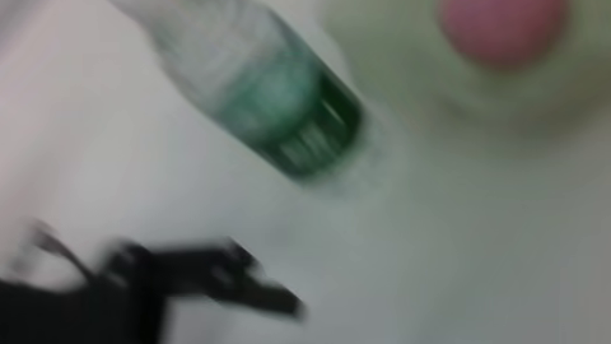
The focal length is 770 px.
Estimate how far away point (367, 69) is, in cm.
46.7
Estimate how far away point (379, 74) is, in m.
0.460
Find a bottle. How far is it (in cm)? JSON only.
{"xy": [251, 68], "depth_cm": 34.0}
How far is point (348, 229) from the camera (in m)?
0.419
